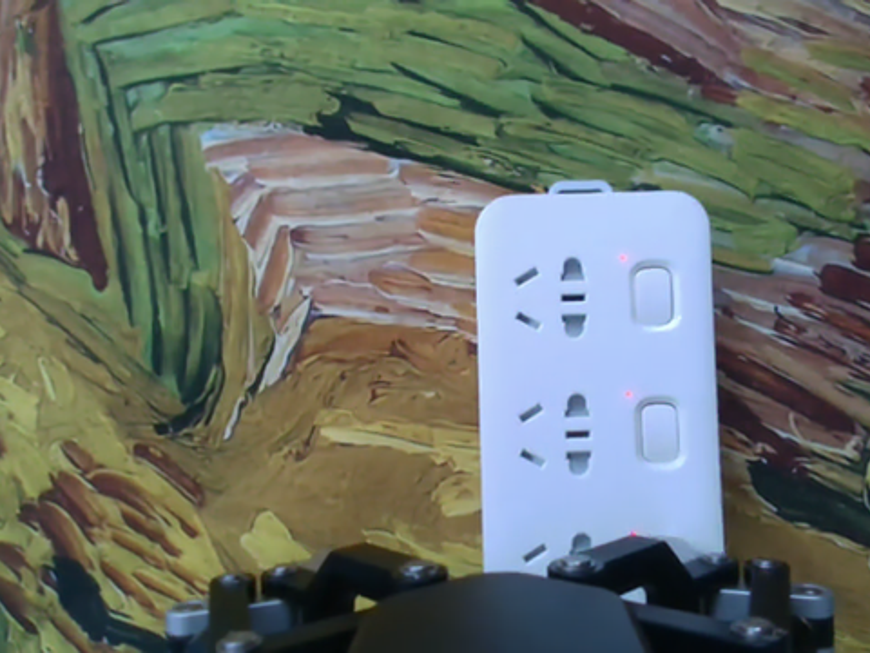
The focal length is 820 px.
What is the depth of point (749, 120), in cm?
28.3
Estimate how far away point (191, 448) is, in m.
0.274
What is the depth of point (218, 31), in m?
0.283
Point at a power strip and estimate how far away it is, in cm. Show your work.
Location: (591, 254)
Endpoints: (480, 380), (713, 370)
Apparent span = sqrt((713 - 480)**2 + (380 - 370)**2) = 233 px
Real span ~ 7.2 cm
Distance = focal length * real span / apparent span = 820 * 7.2 / 233 = 25.3 cm
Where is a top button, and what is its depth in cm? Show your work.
Location: (653, 278)
Endpoints: (653, 267), (653, 325)
Apparent span = 325 - 267 = 58 px
Real span ~ 1.8 cm
Distance = focal length * real span / apparent span = 820 * 1.8 / 58 = 25.4 cm
